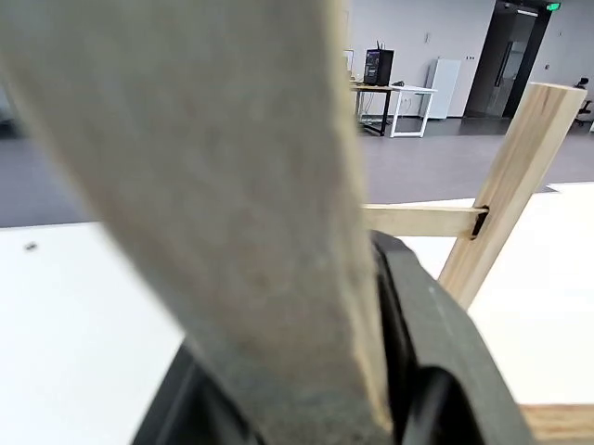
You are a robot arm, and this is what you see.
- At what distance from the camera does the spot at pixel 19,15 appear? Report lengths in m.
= 0.037
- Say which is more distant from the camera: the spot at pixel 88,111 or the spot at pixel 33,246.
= spot at pixel 33,246
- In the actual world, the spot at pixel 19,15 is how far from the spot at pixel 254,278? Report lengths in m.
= 0.050
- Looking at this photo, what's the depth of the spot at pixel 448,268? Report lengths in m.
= 0.201
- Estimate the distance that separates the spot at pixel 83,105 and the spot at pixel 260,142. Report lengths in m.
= 0.025
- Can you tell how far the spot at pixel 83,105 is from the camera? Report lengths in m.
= 0.039
